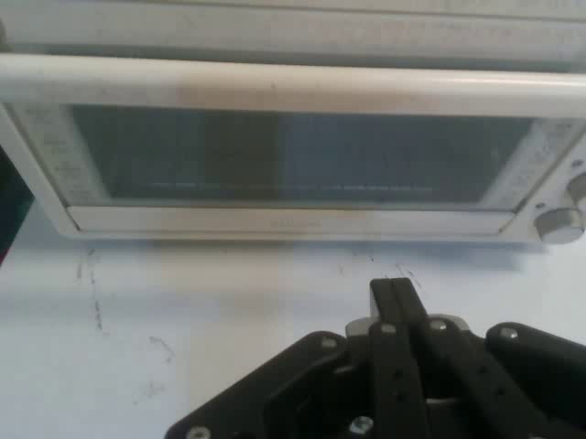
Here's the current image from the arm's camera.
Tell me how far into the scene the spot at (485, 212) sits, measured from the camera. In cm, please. Roughly 49.7 centimeters.
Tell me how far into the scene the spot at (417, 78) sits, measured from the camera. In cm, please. Roughly 30.2 centimeters.
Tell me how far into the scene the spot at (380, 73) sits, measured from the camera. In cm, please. Roughly 30.1 centimeters.
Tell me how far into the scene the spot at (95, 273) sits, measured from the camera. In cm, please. Roughly 53.0 centimeters.
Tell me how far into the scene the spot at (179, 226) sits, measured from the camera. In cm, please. Roughly 50.2 centimeters.
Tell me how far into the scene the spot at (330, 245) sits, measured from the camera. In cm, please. Roughly 56.1 centimeters.
